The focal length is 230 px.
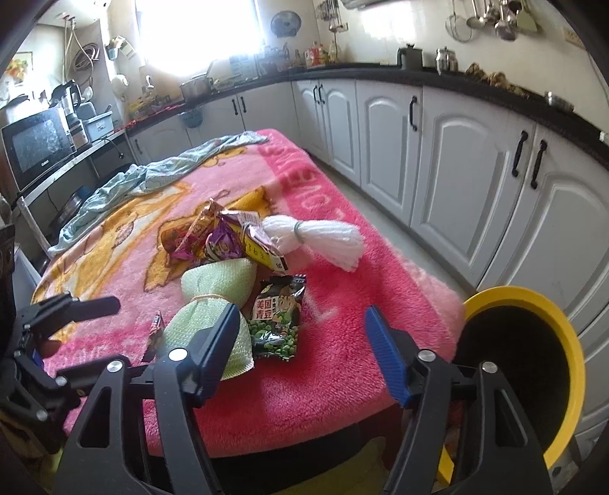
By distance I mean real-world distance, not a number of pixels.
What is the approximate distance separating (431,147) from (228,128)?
1.393m

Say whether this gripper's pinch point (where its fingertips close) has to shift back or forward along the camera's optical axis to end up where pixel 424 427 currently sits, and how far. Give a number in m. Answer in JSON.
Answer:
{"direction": "back", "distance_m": 0.085}

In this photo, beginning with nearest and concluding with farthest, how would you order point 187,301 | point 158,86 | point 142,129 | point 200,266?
1. point 187,301
2. point 200,266
3. point 142,129
4. point 158,86

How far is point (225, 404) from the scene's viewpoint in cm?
14.8

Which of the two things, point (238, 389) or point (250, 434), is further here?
point (238, 389)

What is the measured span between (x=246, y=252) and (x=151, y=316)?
139 millimetres

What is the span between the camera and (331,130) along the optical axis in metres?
1.259

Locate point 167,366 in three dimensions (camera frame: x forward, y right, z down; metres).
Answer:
(0.068, -0.050, 0.043)

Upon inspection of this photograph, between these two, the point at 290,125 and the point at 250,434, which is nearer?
the point at 250,434

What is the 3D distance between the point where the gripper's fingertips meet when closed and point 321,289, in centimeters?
9.4

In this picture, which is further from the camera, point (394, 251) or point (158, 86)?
point (158, 86)

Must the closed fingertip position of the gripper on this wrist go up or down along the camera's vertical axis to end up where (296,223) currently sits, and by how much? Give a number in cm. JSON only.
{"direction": "up", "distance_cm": 6.5}

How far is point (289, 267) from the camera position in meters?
0.248

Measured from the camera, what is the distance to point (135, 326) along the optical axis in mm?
210

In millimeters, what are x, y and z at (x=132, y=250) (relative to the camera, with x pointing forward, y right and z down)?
(322, -290, 1)

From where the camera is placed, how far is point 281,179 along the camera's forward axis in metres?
0.370

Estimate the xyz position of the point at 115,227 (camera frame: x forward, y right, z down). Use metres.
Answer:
(0.406, -0.430, -0.053)

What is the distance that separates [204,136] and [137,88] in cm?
97.0

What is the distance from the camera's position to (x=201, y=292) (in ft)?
0.635

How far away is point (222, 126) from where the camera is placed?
1.447 meters

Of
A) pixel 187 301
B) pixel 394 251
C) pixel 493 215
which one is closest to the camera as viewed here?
pixel 187 301

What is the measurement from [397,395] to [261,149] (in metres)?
0.571

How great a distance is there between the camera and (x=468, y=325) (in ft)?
0.756

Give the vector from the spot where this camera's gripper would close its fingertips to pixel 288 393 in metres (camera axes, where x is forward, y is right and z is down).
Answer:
(0.023, -0.012, 0.071)

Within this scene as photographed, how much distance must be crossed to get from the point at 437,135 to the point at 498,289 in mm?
579

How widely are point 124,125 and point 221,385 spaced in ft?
7.033

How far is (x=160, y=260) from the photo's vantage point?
0.291 meters
